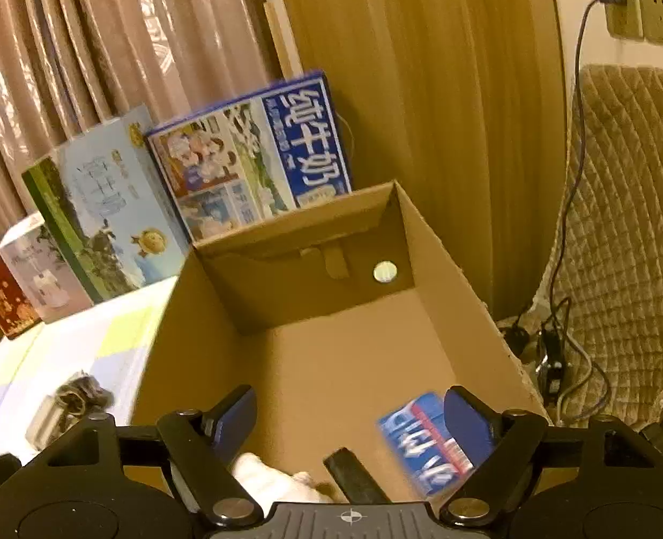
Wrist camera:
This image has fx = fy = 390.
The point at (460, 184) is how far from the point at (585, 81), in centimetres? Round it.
32 centimetres.
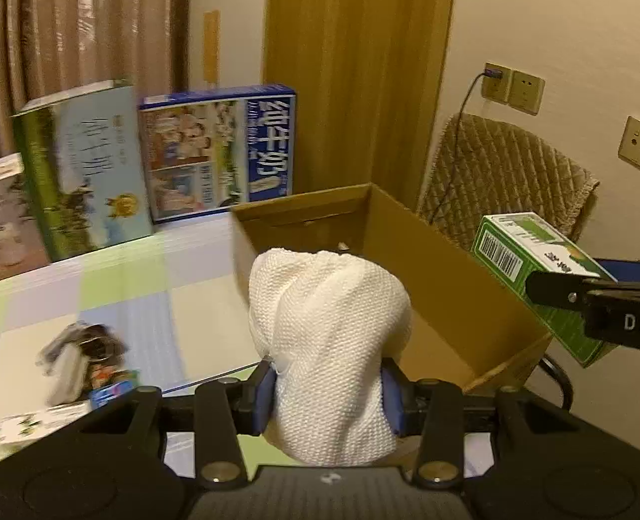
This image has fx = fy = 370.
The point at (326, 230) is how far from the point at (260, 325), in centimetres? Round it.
40 centimetres.
